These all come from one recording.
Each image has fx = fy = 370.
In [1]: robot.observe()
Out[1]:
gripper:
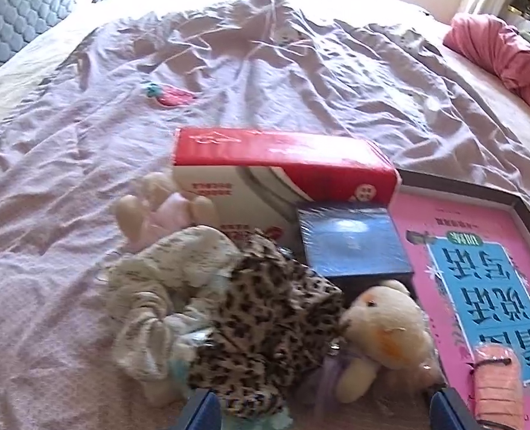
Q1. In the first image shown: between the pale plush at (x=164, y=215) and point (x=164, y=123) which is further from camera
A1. Point (x=164, y=123).

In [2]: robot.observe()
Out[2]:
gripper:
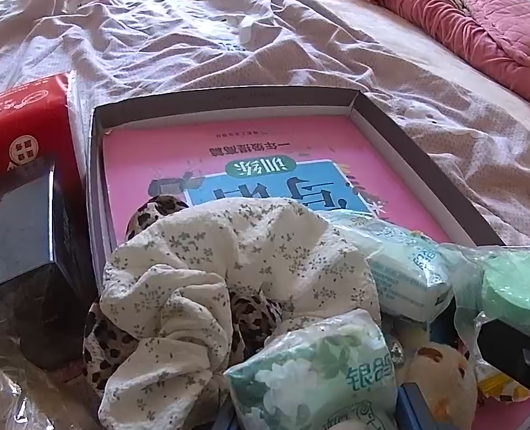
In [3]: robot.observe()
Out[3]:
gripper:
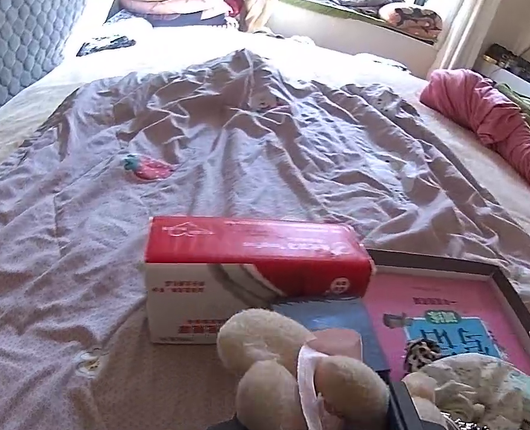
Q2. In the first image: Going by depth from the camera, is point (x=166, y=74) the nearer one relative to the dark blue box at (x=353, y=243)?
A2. No.

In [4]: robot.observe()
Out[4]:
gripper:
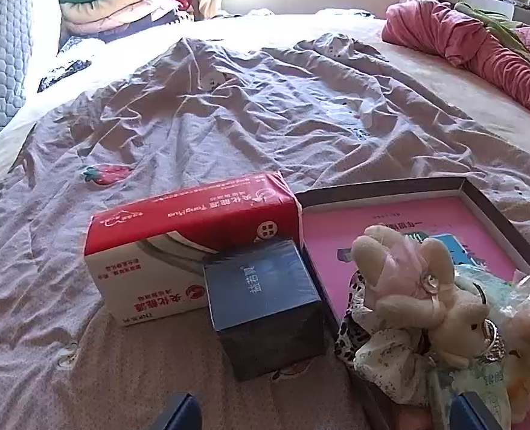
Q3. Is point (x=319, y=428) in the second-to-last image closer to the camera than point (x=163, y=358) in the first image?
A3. Yes.

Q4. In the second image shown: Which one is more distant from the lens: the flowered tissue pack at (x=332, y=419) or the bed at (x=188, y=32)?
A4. The bed.

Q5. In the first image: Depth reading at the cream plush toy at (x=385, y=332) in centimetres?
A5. Approx. 19.3 cm.

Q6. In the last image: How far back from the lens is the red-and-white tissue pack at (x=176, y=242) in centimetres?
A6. Approx. 27.8 cm.

